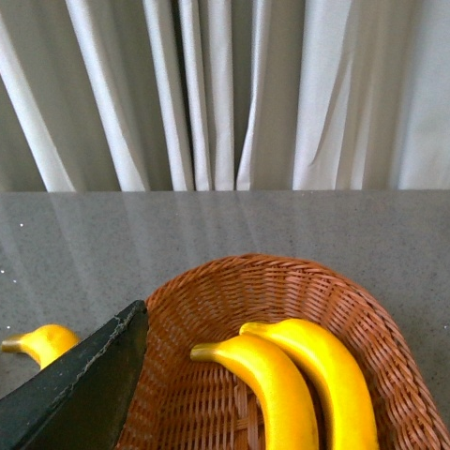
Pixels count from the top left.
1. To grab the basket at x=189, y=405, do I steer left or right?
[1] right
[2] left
[2]
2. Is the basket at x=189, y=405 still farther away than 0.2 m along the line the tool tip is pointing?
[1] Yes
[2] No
[2]
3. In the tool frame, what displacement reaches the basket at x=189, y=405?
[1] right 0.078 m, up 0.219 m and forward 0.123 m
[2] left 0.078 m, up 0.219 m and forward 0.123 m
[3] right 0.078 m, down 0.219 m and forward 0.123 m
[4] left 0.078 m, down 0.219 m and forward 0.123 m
[4]
